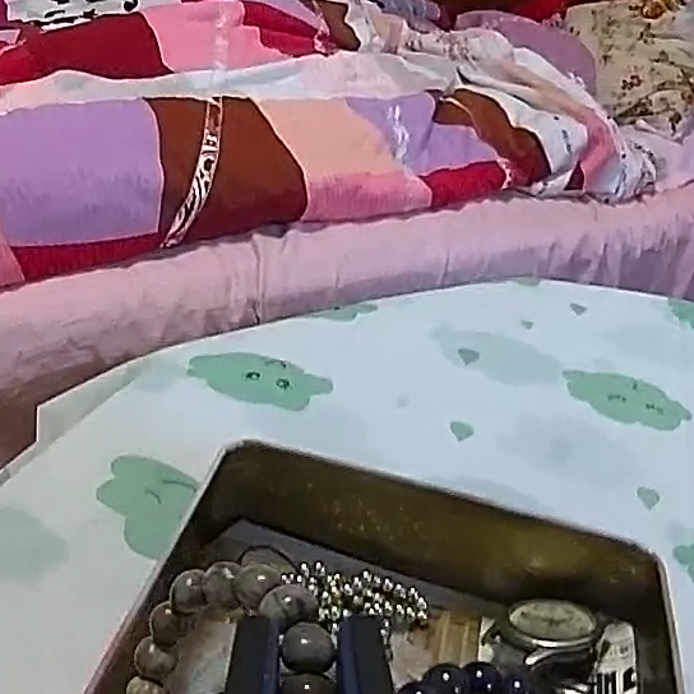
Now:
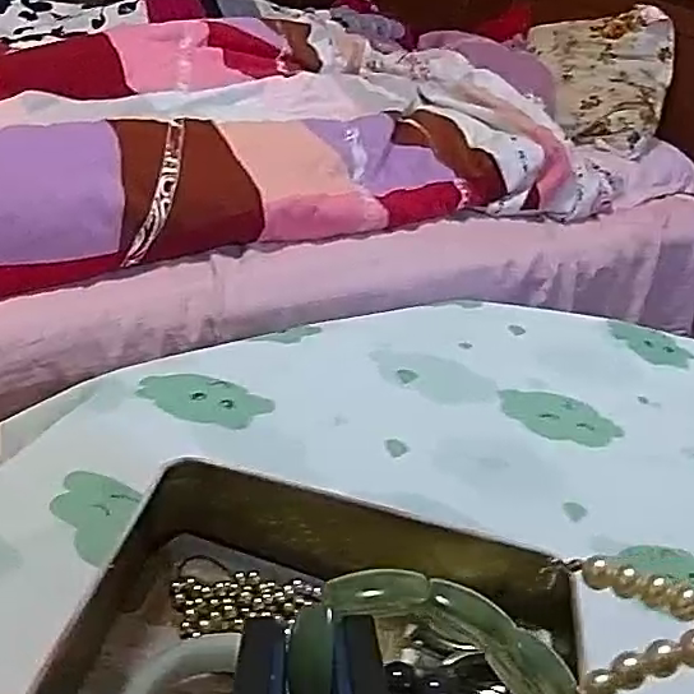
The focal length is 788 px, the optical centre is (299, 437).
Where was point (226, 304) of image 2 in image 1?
[269, 284]
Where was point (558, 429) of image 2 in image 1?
[626, 411]
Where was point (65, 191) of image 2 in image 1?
[102, 171]
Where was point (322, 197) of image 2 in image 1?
[365, 175]
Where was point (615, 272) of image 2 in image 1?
[660, 253]
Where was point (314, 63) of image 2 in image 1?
[352, 42]
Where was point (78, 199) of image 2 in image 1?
[116, 178]
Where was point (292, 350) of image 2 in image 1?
[349, 327]
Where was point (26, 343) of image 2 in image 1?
[64, 324]
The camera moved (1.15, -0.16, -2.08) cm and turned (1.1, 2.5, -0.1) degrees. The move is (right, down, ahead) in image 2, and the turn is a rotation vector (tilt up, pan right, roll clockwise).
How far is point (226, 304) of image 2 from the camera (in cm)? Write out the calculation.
Match in image 1: (269, 284)
Lens distortion: small
With the camera's turn undone = (269, 284) rotated by (-1.1, -2.5, 0.1) degrees = (235, 299)
Parallax in x = 235 − 226 = 9 px, too small to triangulate
Depth by eye ≈ 85.2 cm
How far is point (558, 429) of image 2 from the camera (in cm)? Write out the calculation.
Match in image 1: (626, 411)
Lens distortion: too large to triangulate
Depth by eye ≈ 40.0 cm
